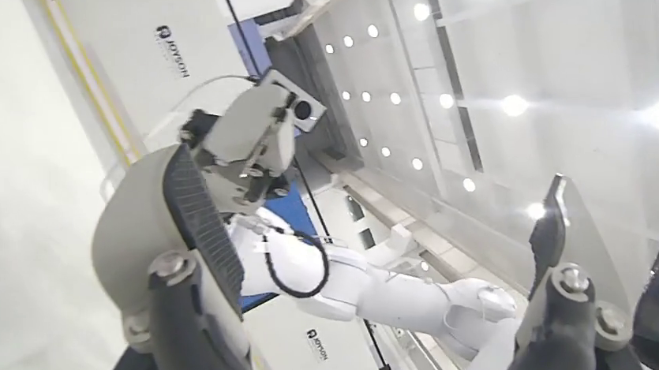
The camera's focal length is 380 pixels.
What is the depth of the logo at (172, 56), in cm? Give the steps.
Physical size: about 38.4 cm
Opposite edges: (160, 27), (182, 77)
Size in the image = sqrt((182 - 160)^2 + (77 - 27)^2) = 55 px
Depth = focal length * physical size / size in the image = 380 * 38.4 / 55 = 265.3 cm
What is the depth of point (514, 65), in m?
9.192
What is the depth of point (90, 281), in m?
0.450
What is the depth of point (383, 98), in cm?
1239.2
